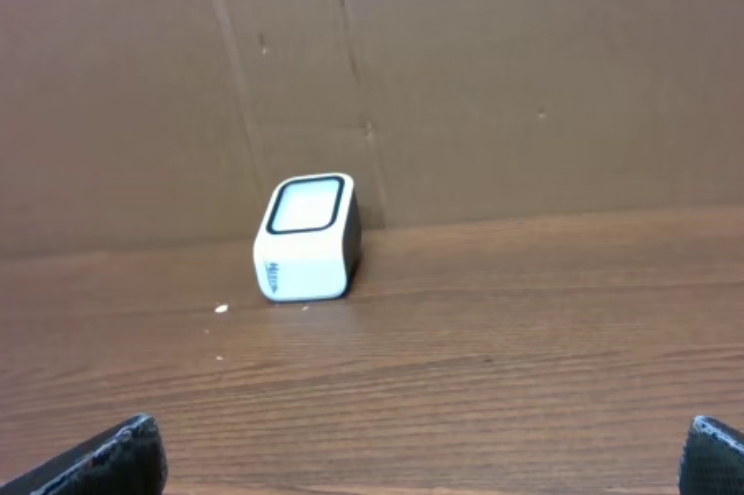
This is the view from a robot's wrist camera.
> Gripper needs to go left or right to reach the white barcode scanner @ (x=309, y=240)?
Left.
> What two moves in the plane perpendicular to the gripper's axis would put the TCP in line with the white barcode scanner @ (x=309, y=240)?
Left 0.105 metres, down 0.130 metres.
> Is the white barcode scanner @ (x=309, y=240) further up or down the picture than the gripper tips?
Up.
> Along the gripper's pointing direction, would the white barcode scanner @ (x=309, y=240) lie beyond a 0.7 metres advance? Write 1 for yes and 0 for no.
0
